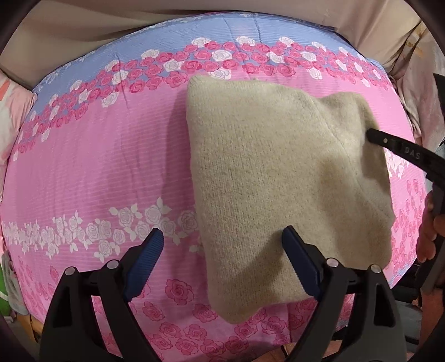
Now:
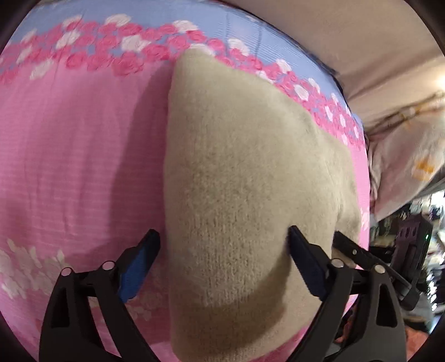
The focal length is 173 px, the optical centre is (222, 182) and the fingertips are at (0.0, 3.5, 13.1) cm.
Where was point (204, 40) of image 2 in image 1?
[220, 46]
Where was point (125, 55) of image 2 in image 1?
[172, 74]
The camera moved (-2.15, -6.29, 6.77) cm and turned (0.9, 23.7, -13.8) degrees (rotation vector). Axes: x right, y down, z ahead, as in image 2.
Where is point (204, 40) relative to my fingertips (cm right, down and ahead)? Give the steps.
In image 1: (220, 46)
Lens distortion: too large to triangulate
Depth ≈ 18.0 cm
Right of the camera ≈ -2.4 cm
Down from the camera ≈ -19.8 cm
Offset = (right, down, depth) - fingertips = (-2.4, -19.8, 18.0) - (0.0, 3.5, 13.1) = (-2.4, -23.3, 4.9) cm
If I closed now, would that point be between the fingertips? no
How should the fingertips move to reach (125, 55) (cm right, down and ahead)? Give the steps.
In image 1: (172, 74)
Lens distortion: too large to triangulate
Depth ≈ 13.3 cm
Right of the camera ≈ -10.9 cm
Down from the camera ≈ -14.5 cm
Offset = (right, down, depth) - fingertips = (-10.9, -14.5, 13.3) - (0.0, 3.5, 13.1) = (-10.9, -18.0, 0.2) cm
If I closed now, would that point be between the fingertips? no
